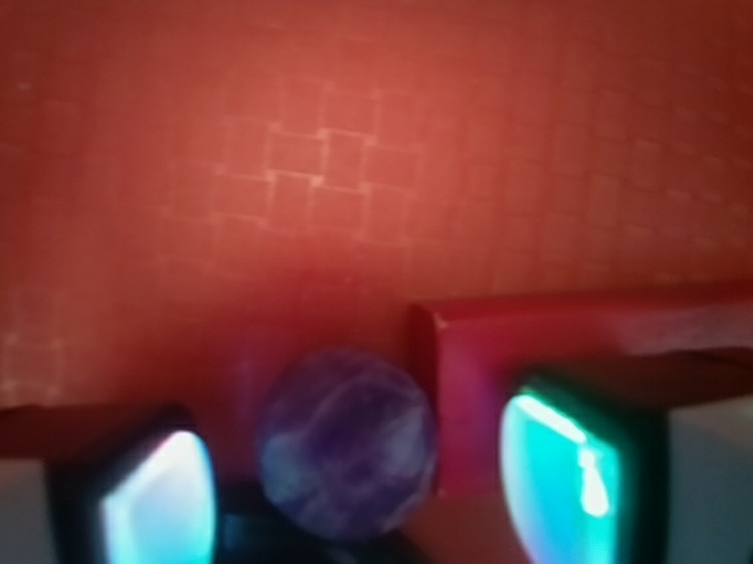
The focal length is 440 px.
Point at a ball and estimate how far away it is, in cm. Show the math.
Position in the image: (346, 431)
Edge pixels: (346, 349), (346, 540)
Span in the image = 540 - 349 = 191 px
Physical span ~ 2.4 cm
Distance from the camera = focal length * physical span / span in the image = 440 * 2.4 / 191 = 5.5 cm
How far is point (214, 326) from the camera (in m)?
0.075
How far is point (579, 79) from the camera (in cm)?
8.0
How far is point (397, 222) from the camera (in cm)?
7.7
